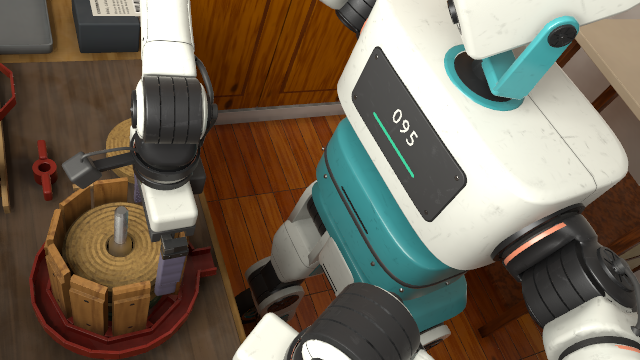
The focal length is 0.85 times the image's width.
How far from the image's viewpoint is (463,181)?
0.57 meters

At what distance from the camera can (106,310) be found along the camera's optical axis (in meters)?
0.67

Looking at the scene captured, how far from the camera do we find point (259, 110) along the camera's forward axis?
2166mm

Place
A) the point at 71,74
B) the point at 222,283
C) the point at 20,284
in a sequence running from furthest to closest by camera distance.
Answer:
the point at 71,74, the point at 222,283, the point at 20,284

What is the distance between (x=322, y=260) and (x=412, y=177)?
0.45m

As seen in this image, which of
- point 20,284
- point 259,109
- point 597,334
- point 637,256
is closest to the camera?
point 597,334

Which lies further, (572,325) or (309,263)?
(309,263)

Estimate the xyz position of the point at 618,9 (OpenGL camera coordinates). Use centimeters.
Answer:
(27.7, 15.8, -50.4)

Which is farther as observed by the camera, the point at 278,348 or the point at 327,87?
the point at 327,87

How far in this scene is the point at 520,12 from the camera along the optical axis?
1.627 feet

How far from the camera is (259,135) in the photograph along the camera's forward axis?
2187 millimetres

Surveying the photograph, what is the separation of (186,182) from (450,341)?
1580 mm

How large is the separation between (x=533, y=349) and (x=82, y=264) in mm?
1802

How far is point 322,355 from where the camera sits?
327 millimetres

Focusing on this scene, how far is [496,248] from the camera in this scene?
0.60 metres

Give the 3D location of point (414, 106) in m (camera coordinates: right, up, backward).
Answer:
(0.106, 0.082, -0.610)

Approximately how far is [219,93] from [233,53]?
7.89 inches

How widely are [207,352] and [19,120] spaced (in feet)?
1.66

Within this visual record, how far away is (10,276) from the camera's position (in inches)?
30.40

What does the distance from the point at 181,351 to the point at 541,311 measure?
495mm

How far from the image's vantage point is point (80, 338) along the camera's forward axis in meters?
0.73

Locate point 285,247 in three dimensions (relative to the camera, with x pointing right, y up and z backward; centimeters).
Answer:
(-7.6, -14.8, -119.6)

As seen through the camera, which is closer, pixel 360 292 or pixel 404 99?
pixel 360 292
